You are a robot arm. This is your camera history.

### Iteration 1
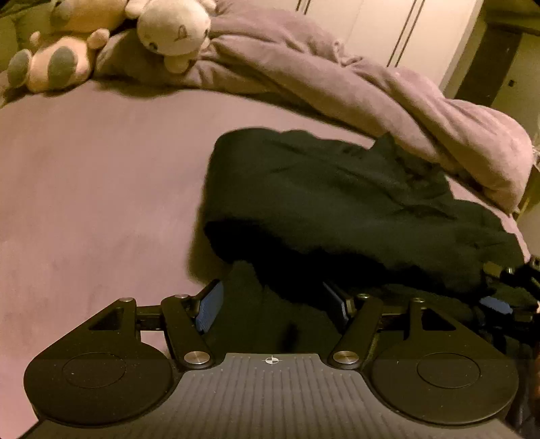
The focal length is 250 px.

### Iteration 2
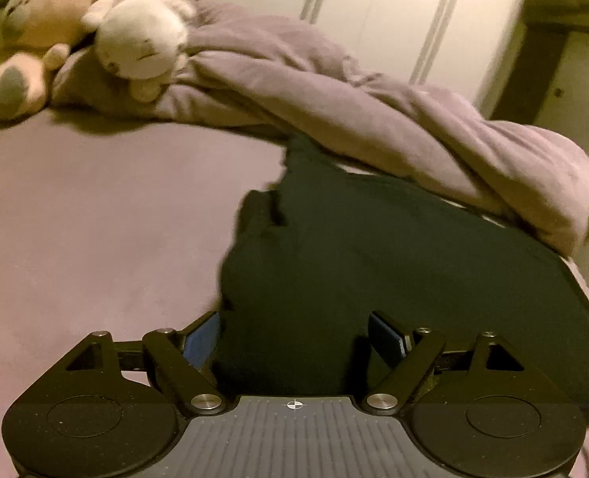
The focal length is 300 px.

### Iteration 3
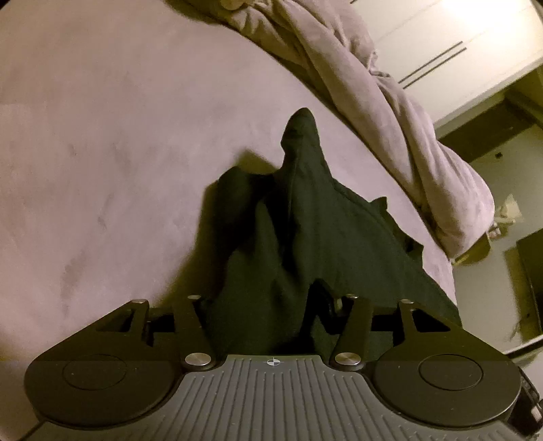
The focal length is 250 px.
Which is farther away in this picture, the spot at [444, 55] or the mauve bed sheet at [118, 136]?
the spot at [444, 55]
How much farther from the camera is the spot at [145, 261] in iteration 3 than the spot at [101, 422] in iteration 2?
11.5 centimeters
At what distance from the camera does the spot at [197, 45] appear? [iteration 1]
roughly 42.2 centimeters
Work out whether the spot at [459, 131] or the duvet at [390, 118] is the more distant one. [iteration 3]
the spot at [459, 131]
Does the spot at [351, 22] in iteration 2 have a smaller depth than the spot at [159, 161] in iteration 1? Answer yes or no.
no
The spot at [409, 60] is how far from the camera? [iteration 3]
roughly 141.8 centimeters
